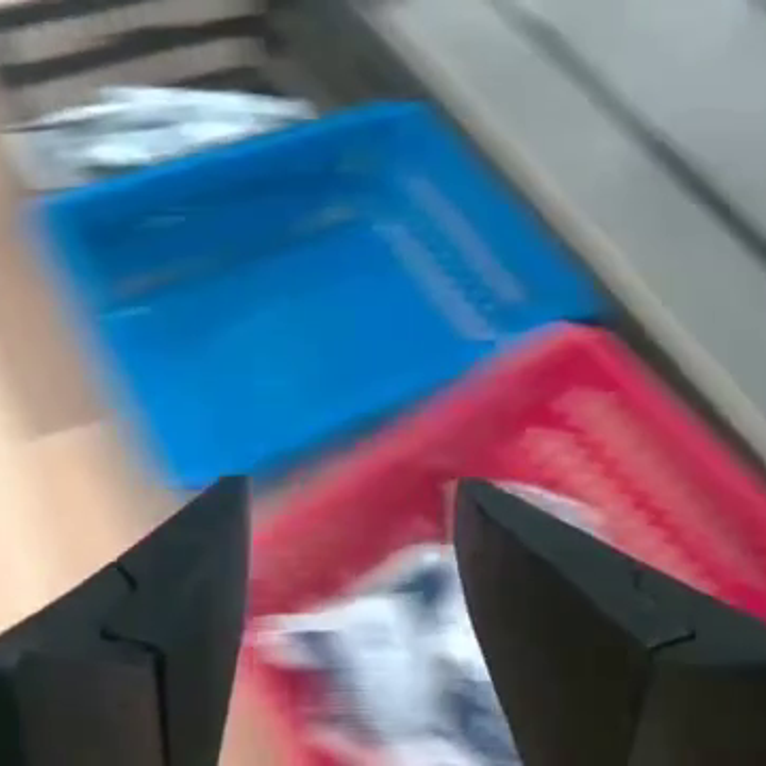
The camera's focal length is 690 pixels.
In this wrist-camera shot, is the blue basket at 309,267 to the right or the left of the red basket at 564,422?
left
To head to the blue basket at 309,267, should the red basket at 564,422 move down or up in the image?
up
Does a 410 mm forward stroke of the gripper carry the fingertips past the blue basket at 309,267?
yes
